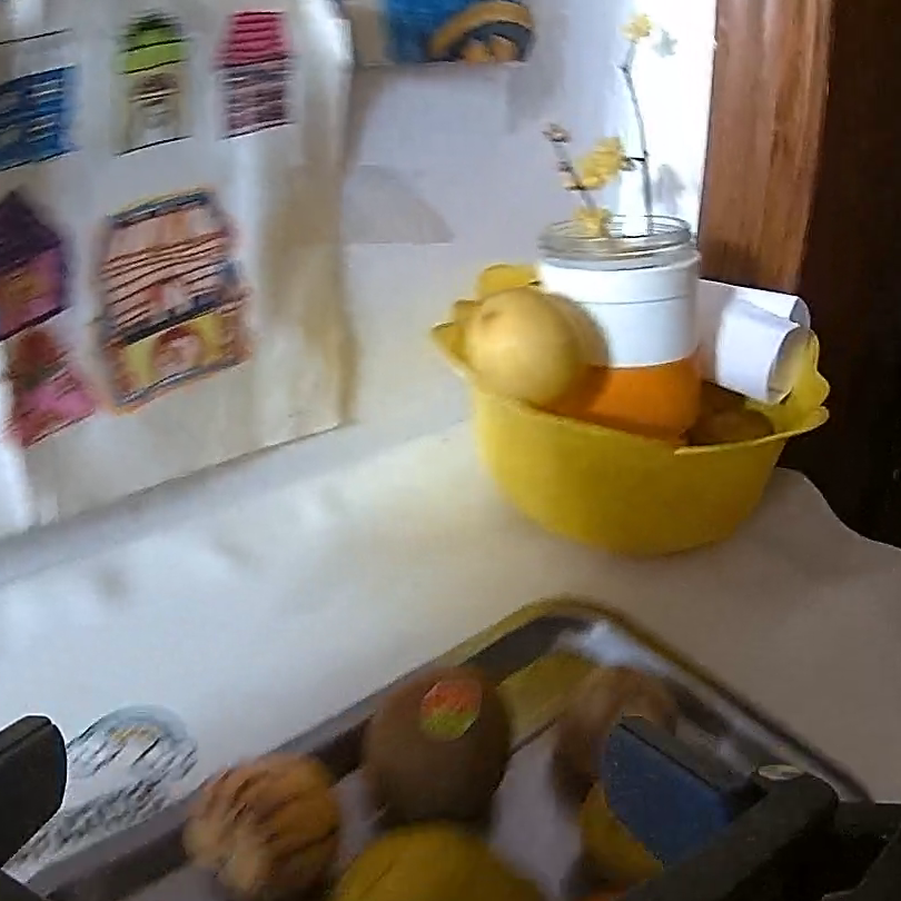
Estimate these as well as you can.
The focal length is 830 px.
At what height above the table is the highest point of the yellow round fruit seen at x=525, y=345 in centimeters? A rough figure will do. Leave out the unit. 14
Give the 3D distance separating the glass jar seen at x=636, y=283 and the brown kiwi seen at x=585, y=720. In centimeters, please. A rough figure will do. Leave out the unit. 20
